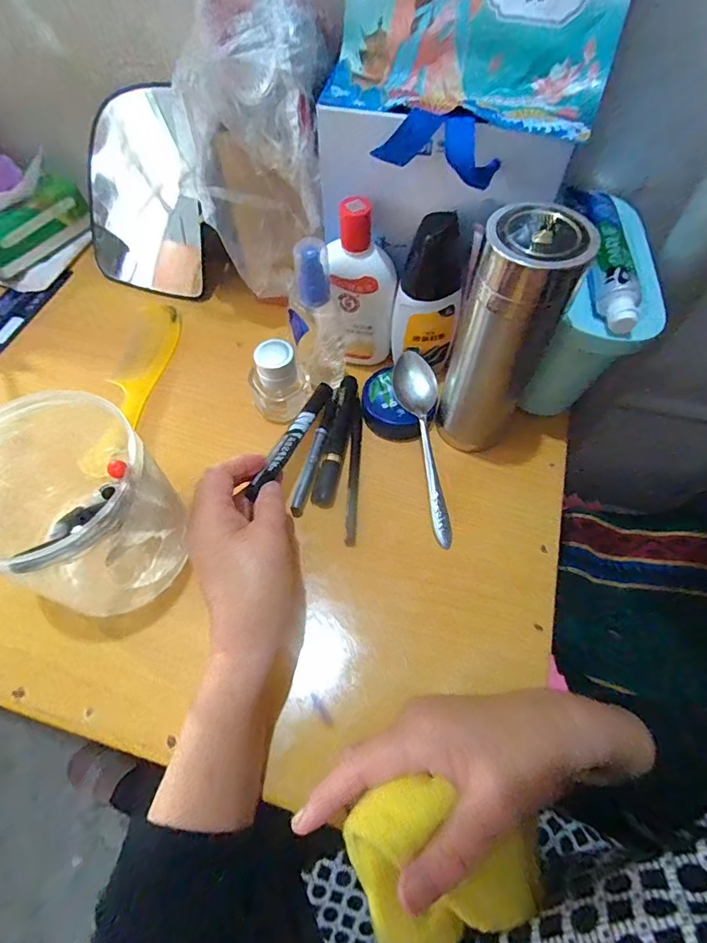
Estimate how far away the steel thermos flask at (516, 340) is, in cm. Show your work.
Opposite edges: (564, 206), (443, 440)
Actual size parallel to the image plane ~ 19.5 cm
Size in the image = sqrt((564 - 443)**2 + (440 - 206)**2) = 263 px
Focal length ~ 450 px
Distance = focal length * actual size / size in the image = 450 * 19.5 / 263 = 33.4 cm
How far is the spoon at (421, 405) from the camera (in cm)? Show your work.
Opposite edges: (400, 357), (451, 544)
Actual size parallel to the image plane ~ 16.4 cm
Size in the image = sqrt((451 - 400)**2 + (544 - 357)**2) = 194 px
Distance = focal length * actual size / size in the image = 450 * 16.4 / 194 = 38.0 cm
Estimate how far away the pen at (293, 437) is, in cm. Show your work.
Opposite edges: (330, 386), (248, 501)
Actual size parallel to the image plane ~ 11.9 cm
Size in the image = sqrt((330 - 248)**2 + (501 - 386)**2) = 141 px
Distance = focal length * actual size / size in the image = 450 * 11.9 / 141 = 38.0 cm
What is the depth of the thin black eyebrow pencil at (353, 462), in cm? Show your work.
Opposite edges: (358, 397), (349, 547)
Actual size parallel to the image plane ~ 13.0 cm
Size in the image = sqrt((358 - 349)**2 + (547 - 397)**2) = 150 px
Distance = focal length * actual size / size in the image = 450 * 13.0 / 150 = 39.0 cm
